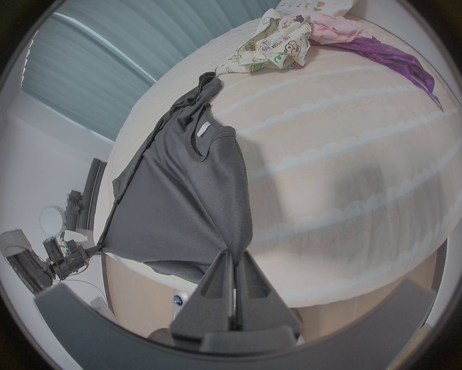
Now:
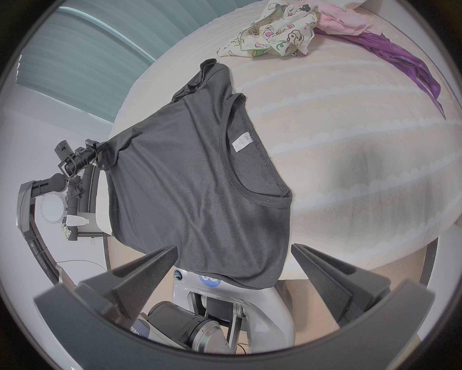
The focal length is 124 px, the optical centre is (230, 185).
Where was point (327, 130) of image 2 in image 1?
[336, 139]
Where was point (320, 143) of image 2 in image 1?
[330, 154]
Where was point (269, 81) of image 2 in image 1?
[269, 94]
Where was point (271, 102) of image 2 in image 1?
[274, 115]
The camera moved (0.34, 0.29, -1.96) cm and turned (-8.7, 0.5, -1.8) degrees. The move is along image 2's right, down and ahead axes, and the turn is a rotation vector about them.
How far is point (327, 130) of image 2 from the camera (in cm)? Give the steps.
Same point in image 1: (336, 139)
Lens distortion: too large to triangulate
Depth ≈ 13.4 cm
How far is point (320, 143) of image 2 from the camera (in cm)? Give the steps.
Same point in image 1: (330, 154)
Lens distortion: too large to triangulate
Depth ≈ 13.7 cm
